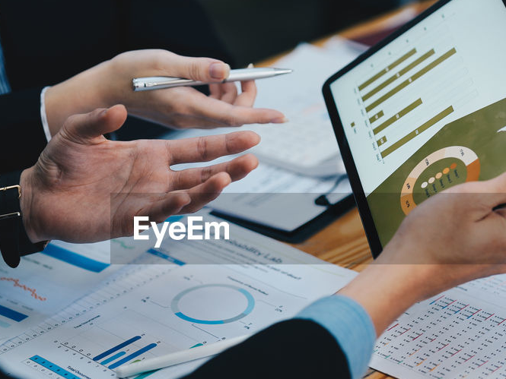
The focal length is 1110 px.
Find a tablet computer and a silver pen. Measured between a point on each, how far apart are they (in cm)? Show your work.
Tablet computer: pixel (448, 104), depth ≈ 81.1 cm
Silver pen: pixel (196, 83), depth ≈ 93.2 cm
Gap in the image plane ≈ 19.4 cm
Depth gap = 93.2 − 81.1 = 12.1 cm
Distance = √(gap in the image plane² + depth gap²) = √(19.4² + 12.1²) = 22.9 cm
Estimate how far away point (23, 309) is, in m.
0.851
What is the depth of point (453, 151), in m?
0.799
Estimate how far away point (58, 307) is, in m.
0.848
